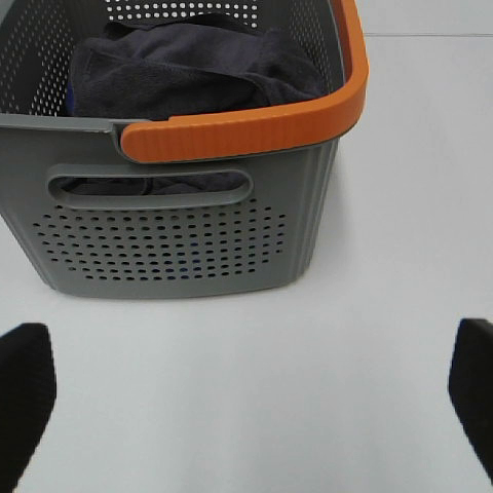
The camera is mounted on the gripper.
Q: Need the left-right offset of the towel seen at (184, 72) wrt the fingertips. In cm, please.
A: My estimate is 4.9 centimetres left.
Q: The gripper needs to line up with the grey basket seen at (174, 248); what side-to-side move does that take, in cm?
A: It comes to 5.1 centimetres left.
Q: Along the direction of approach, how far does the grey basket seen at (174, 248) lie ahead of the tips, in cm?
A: Still 22.2 centimetres.
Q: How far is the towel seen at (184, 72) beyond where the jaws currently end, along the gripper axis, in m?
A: 0.313 metres ahead.
